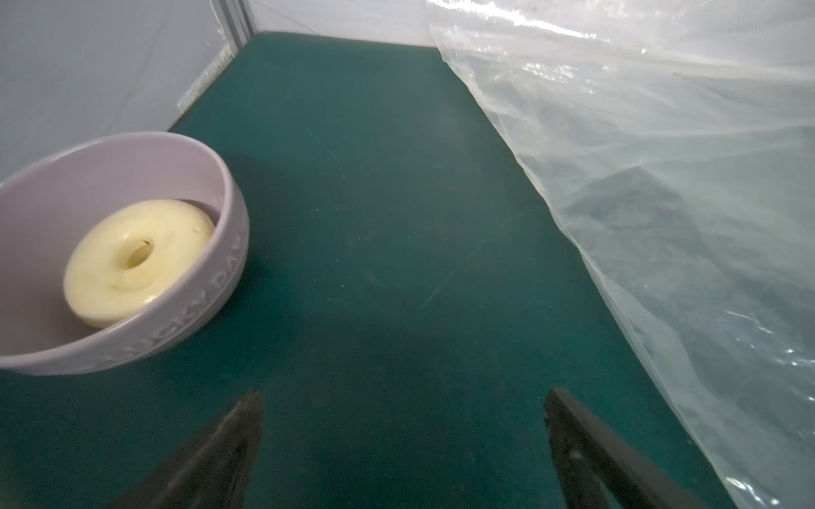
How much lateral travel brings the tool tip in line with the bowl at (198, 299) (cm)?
Looks like 9.3 centimetres left.
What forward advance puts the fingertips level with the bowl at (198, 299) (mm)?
Something like 43 millimetres.
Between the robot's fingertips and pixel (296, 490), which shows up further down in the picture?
In the picture, pixel (296, 490) appears further down.
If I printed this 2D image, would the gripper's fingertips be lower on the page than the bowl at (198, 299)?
Yes.
